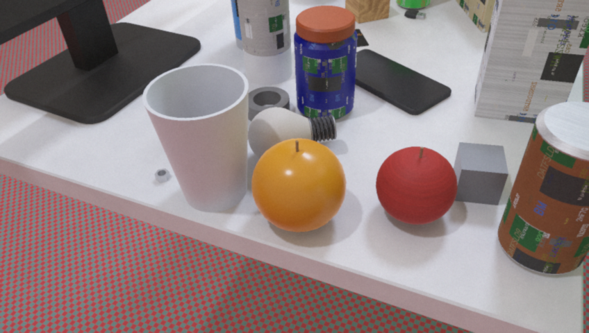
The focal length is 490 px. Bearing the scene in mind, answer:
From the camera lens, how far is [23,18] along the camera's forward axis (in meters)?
0.53

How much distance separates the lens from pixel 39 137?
21.48 inches

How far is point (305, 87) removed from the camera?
1.714 feet

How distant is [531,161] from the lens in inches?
13.39

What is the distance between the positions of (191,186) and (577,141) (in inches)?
11.61

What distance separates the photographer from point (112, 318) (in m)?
1.25

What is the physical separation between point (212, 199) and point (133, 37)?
380mm

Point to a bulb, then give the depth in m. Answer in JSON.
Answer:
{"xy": [286, 128], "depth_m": 0.459}

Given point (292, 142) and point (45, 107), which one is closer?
point (292, 142)

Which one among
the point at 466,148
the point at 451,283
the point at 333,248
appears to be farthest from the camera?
the point at 466,148

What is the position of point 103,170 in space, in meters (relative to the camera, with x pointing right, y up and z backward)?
(-0.195, -0.004, -0.499)

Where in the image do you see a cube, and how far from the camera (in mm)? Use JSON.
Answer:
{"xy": [480, 173], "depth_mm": 419}

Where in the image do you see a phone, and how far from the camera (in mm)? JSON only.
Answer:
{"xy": [398, 83], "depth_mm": 585}

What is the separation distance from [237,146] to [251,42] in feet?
0.70

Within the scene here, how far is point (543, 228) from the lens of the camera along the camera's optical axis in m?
0.35

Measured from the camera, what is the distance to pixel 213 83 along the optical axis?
435mm

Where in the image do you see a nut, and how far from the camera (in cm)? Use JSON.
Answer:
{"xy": [162, 175], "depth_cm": 48.9}

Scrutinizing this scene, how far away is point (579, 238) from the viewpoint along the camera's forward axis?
34.8 cm

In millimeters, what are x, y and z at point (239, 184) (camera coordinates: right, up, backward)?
(-50, -17, -440)

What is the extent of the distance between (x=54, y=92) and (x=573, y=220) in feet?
1.86
